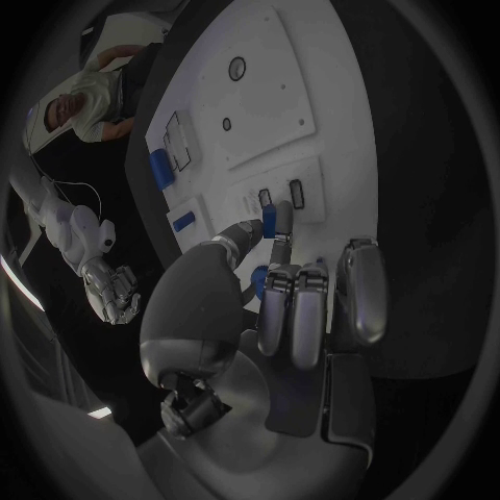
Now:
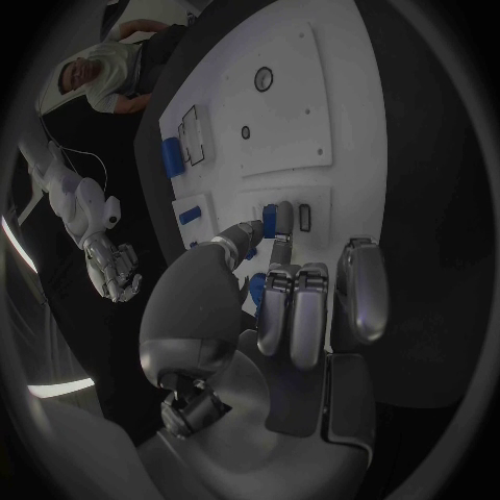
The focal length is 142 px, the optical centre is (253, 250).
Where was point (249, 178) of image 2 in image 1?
[236, 169]
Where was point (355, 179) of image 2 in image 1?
[342, 142]
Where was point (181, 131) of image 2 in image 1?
[167, 141]
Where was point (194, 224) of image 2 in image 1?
[189, 230]
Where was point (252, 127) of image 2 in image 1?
[232, 117]
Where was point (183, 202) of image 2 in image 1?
[177, 211]
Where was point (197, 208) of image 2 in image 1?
[190, 213]
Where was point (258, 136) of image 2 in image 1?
[240, 125]
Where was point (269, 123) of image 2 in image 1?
[247, 108]
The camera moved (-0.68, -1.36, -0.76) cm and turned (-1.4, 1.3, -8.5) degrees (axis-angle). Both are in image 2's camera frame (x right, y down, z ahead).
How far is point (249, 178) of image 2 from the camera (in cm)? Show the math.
Match in image 1: (236, 169)
Lens distortion: too large to triangulate
Estimated depth ≈ 16.6 cm
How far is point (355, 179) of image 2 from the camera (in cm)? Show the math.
Match in image 1: (342, 142)
Lens distortion: too large to triangulate
Estimated depth ≈ 10.1 cm
